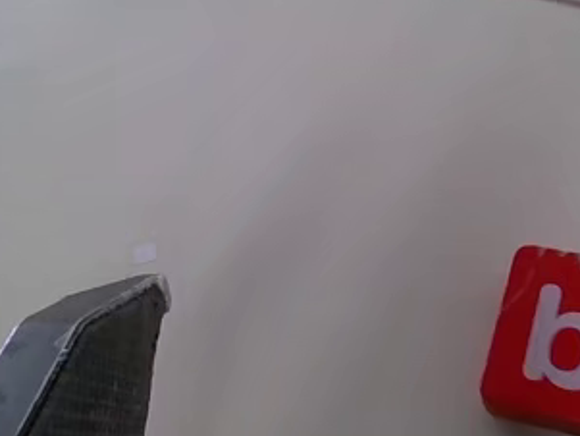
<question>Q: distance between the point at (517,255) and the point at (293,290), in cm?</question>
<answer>4.5</answer>
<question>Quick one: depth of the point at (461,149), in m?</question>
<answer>0.166</answer>
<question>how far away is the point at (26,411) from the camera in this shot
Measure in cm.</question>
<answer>6.6</answer>
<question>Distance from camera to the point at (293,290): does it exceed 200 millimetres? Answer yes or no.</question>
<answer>No</answer>
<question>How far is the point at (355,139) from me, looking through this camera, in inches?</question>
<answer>6.9</answer>
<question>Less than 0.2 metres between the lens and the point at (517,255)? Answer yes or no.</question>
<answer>Yes</answer>
